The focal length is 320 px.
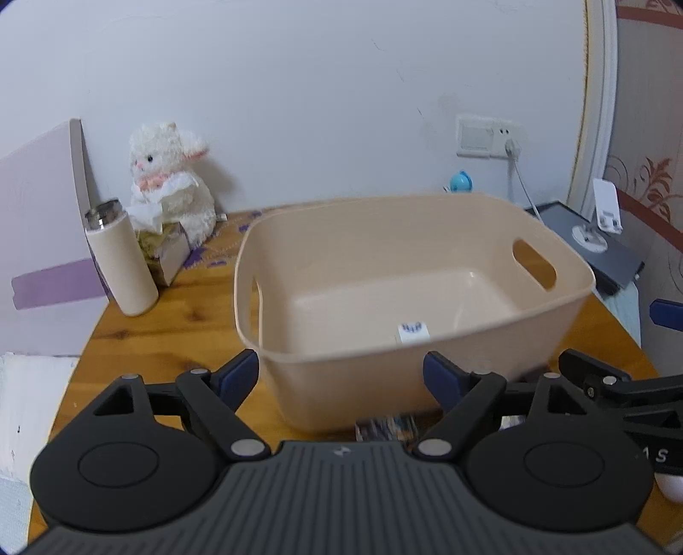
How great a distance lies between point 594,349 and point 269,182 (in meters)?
0.610

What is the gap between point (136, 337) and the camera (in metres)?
0.341

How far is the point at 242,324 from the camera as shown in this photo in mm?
198

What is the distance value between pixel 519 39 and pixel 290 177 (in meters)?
0.595

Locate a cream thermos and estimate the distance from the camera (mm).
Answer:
[122,260], 330 mm

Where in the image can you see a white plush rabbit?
[171, 179]

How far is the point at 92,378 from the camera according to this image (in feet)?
0.931

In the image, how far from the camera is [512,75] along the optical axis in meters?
0.514

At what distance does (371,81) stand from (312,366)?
1.761 ft

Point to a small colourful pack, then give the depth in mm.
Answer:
[386, 429], 224 mm

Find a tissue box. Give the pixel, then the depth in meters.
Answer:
(164, 251), 0.417 meters

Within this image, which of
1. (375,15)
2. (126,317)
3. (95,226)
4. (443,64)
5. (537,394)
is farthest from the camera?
(443,64)

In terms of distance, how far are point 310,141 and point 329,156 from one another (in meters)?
0.049

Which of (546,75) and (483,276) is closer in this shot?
(483,276)

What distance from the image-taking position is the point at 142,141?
1.352ft

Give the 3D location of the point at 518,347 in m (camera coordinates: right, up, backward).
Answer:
(0.132, -0.051, -0.209)

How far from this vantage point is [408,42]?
465 millimetres

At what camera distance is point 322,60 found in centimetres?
47.3

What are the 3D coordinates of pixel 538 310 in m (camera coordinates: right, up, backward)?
(0.132, -0.021, -0.185)

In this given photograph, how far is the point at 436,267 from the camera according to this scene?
39.8cm

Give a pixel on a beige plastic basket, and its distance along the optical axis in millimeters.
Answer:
(356, 388), 195 millimeters

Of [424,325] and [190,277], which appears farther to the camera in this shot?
[190,277]
